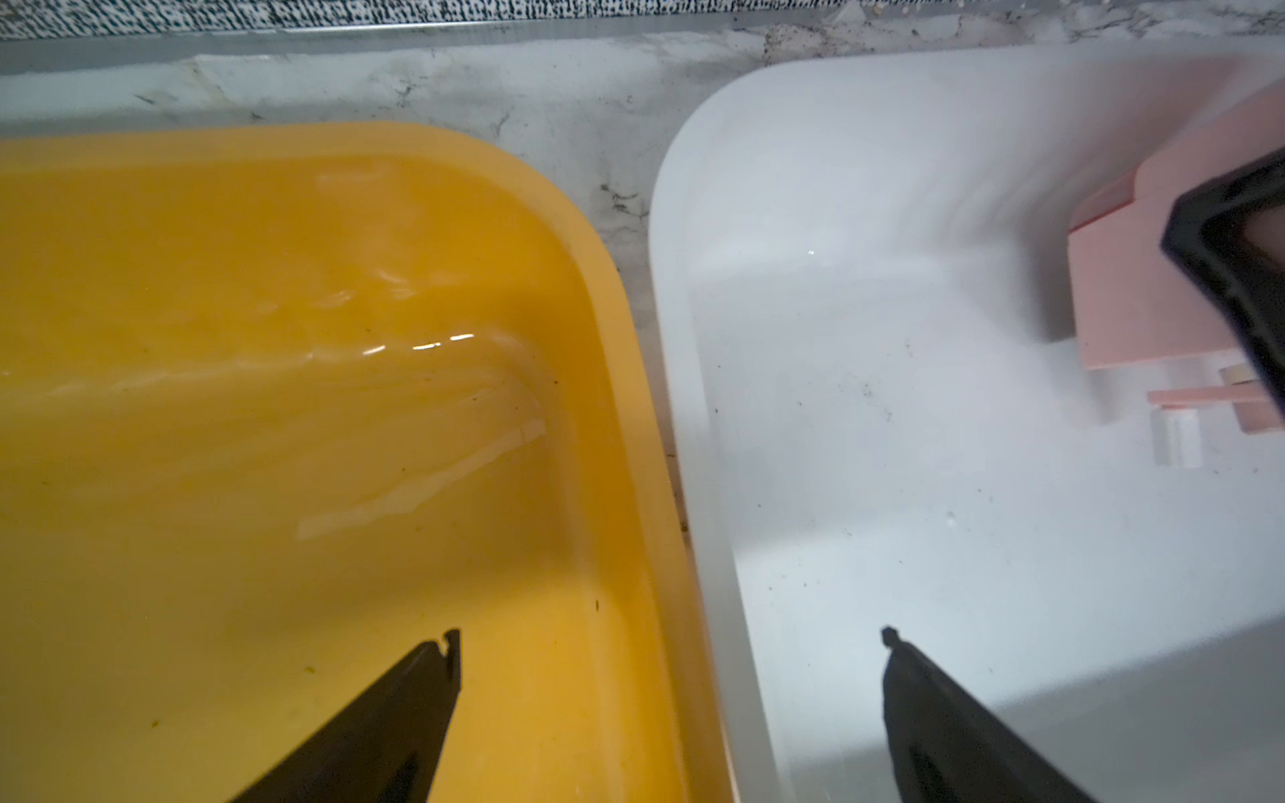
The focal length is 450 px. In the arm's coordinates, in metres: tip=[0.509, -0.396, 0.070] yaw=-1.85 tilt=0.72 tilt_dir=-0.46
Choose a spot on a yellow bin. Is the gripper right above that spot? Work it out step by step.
Yellow bin: pixel (332, 441)
Where the gripper would land: (657, 662)
Error right in the image ≈ -0.097 m
Error up in the image ≈ 0.050 m
Image right, in the arm's axes = (cos(yaw), sin(yaw)) = (cos(-1.85), sin(-1.85)) = (-0.276, -0.961)
Image up, in the arm's axes = (-sin(yaw), cos(yaw)) = (0.961, -0.276)
Move = error right × image right + error up × image up = -0.097 × (-0.276, -0.961) + 0.050 × (0.961, -0.276) = (0.075, 0.079) m
Target = tip + move = (0.509, -0.396) + (0.075, 0.079) = (0.584, -0.317) m
Length of the move = √(0.075² + 0.079²) = 0.109 m
Lined up (within 0.02 m)? 0.109 ≥ 0.02, so no
